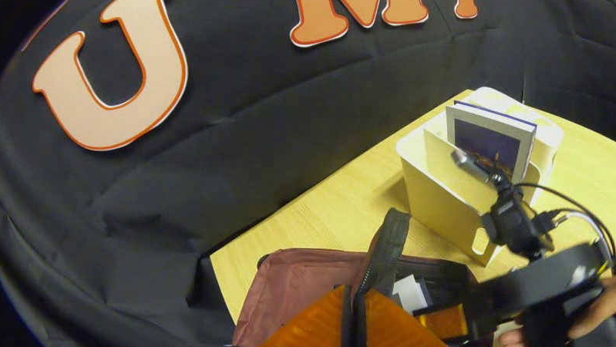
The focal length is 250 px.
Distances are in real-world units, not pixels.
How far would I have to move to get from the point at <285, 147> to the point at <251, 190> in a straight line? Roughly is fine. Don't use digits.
One hundred thirty-eight millimetres.
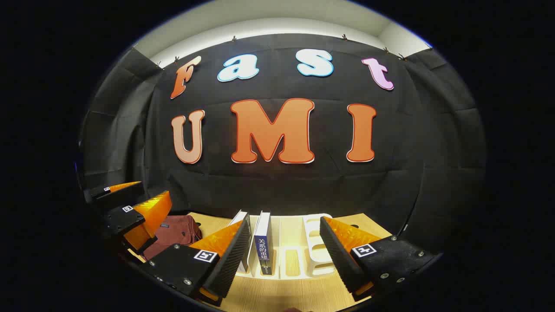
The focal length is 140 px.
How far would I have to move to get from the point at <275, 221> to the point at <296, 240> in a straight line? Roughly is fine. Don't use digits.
One hundred twenty-eight millimetres.
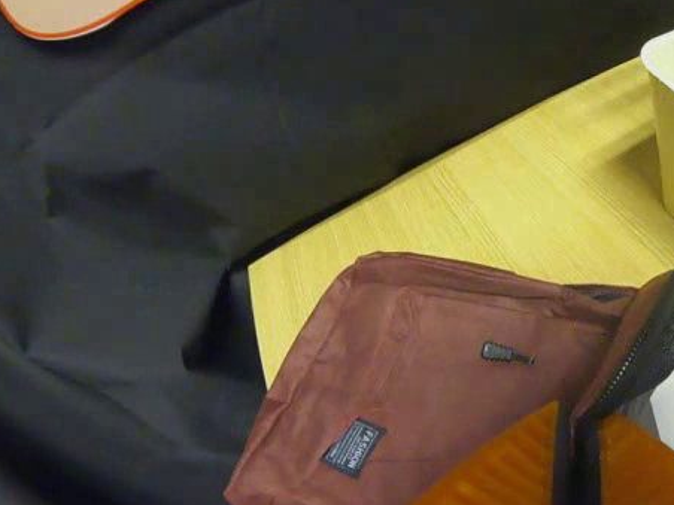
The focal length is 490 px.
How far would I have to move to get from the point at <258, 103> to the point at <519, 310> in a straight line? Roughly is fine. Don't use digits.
Three hundred forty-two millimetres.
